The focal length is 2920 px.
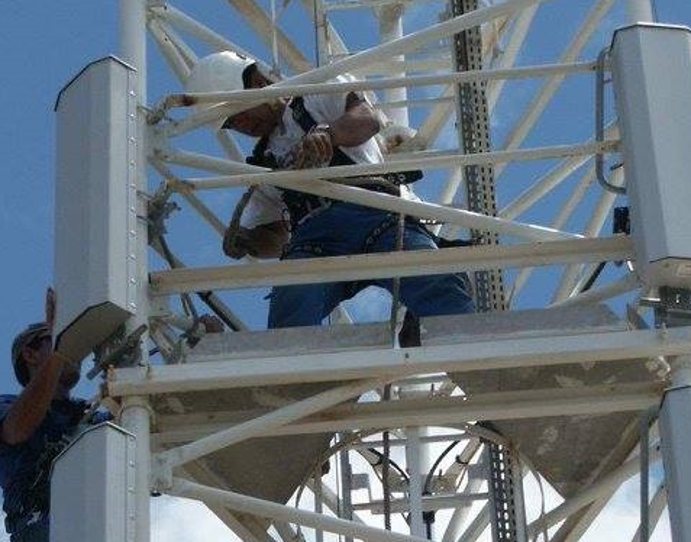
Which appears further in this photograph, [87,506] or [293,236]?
[293,236]

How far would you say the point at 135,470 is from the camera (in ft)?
55.8

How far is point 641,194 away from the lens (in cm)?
1752

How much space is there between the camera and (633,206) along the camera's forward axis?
58.0 ft

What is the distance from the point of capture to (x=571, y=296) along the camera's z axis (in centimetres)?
1936

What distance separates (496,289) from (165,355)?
9.81 ft

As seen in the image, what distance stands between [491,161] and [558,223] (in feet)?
7.09

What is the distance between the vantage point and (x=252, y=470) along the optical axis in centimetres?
1904

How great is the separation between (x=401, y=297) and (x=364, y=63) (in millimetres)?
1576

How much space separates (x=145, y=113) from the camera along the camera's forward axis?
18594 mm

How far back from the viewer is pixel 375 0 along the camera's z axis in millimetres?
23009

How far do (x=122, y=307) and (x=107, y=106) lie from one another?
54.4 inches

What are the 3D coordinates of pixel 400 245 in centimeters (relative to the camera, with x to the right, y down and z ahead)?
(36, -16, 1887)

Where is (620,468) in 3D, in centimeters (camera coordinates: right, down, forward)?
(178, 128, 1884)

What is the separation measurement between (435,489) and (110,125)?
4800 millimetres

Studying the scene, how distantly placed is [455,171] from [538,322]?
185 inches

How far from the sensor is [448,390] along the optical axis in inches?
815

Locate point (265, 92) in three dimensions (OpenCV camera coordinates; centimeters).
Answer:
(-51, -115, 1879)

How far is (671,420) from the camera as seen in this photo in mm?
16651
